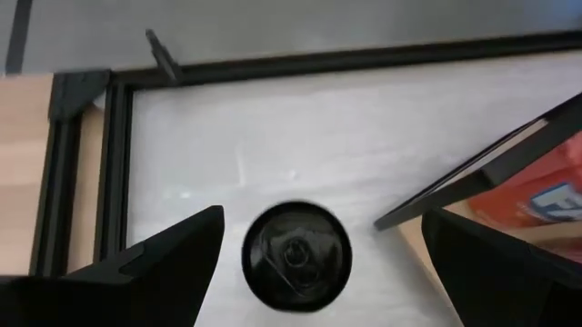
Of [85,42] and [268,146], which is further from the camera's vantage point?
[85,42]

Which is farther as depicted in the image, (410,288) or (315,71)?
(315,71)

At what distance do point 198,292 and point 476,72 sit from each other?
404 millimetres

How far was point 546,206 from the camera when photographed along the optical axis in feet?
0.671

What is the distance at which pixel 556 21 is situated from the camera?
385mm

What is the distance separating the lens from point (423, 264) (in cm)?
25.0

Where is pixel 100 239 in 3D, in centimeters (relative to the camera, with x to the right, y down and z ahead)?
(-18.4, 6.9, 27.8)

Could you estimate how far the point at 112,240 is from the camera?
0.279m

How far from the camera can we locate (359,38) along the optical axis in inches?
14.37

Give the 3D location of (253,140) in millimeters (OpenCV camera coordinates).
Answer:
(-44, -29, 324)

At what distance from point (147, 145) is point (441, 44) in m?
0.362

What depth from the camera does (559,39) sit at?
36.7 cm

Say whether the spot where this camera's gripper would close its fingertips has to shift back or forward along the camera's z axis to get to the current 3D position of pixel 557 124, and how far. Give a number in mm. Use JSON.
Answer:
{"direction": "forward", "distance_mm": 34}

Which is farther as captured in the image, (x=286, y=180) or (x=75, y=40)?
(x=75, y=40)

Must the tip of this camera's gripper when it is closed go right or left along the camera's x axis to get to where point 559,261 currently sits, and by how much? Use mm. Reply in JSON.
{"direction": "right", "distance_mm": 49}

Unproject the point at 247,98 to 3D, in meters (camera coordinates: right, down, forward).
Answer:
(-0.053, -0.078, 0.338)

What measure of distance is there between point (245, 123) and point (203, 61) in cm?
9.0

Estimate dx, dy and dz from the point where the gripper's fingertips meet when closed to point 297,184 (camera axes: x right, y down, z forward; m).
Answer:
(-0.006, 0.000, 0.201)

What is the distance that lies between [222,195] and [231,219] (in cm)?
2.7

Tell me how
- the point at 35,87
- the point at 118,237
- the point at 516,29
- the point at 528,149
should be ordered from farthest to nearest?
the point at 516,29, the point at 35,87, the point at 118,237, the point at 528,149

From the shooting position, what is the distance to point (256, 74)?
0.337 m

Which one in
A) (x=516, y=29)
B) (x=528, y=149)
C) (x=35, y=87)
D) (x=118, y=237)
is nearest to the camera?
(x=528, y=149)

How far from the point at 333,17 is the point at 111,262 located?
1.296 ft

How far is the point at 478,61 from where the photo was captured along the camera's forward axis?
1.196 ft

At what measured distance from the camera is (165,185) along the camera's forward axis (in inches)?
12.11

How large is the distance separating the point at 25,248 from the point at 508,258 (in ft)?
1.262

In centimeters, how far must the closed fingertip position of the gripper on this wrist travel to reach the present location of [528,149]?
11.1
